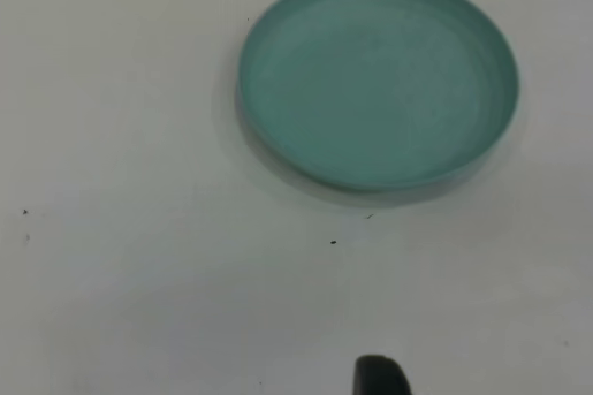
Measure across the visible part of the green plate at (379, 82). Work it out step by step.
True size ≈ 19.6 cm
Opposite edges: (238, 81), (517, 81)
Apparent size = 517 - 238 = 279 px
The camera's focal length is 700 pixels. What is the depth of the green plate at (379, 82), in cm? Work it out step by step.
Distance from the camera = focal length · true size / apparent size = 700 · 19.6 / 279 = 49.2 cm
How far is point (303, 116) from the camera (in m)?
0.507
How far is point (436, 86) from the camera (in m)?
0.515
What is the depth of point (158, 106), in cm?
52.2
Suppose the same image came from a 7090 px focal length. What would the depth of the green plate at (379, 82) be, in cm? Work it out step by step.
Distance from the camera = focal length · true size / apparent size = 7090 · 19.6 / 279 = 498.1 cm
